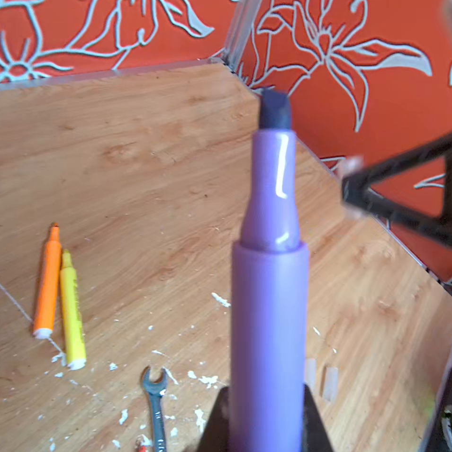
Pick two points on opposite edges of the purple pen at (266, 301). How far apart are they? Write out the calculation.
True span ≈ 1.4 cm
Opposite edges: (230, 301), (307, 303)
Span in pixels = √((307 − 230)² + (303 − 301)²) = 77 px
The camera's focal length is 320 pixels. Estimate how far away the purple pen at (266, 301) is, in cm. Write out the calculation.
Distance = focal length × true span ÷ span in pixels = 320 × 1.4 ÷ 77 = 5.8 cm
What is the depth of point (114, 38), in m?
0.560
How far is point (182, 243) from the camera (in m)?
0.431
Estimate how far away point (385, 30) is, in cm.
58.2
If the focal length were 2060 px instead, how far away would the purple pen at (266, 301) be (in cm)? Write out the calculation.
Distance = focal length × true span ÷ span in pixels = 2060 × 1.4 ÷ 77 = 37.5 cm
